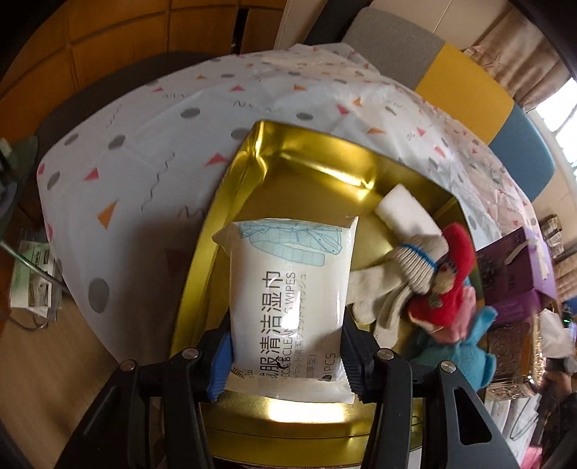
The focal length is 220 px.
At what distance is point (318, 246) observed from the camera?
106 mm

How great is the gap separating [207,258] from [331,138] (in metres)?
0.17

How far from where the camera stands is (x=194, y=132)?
0.25 meters

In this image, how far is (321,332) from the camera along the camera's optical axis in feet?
0.33

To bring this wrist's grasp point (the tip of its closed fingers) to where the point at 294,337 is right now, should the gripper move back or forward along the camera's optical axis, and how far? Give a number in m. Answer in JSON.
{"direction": "back", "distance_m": 0.031}

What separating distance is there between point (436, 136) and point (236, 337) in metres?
0.59

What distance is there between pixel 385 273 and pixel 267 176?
15.8cm

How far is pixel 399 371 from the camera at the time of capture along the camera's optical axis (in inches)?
2.48

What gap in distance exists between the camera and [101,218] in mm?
168

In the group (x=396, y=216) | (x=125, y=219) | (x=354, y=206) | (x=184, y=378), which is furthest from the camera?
(x=354, y=206)

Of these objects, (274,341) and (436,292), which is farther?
(436,292)

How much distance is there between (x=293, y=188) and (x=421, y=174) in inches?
6.37

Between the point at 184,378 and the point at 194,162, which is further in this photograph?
the point at 194,162

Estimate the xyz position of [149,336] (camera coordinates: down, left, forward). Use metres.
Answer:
(0.066, 0.106, 0.139)

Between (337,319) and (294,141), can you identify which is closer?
(337,319)

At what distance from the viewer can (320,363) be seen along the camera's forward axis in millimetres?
100

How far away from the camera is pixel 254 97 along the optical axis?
0.30m

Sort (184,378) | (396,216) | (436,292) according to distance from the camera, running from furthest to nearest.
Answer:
(396,216) → (436,292) → (184,378)

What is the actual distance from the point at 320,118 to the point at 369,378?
360 millimetres

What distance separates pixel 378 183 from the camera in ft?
0.82

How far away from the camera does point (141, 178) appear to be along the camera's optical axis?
7.82 inches

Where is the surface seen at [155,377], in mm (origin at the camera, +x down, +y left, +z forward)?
(48, 50, 63)

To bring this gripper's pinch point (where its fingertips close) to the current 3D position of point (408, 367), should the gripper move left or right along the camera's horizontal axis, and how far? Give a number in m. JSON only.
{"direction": "right", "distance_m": 0.045}

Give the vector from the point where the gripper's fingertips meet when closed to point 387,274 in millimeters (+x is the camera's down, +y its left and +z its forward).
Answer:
(-14, -91, 54)

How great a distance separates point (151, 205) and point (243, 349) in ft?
0.56

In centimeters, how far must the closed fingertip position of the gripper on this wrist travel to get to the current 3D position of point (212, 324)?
6.4

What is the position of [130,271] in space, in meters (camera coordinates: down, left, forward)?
(0.017, 0.135, 0.156)
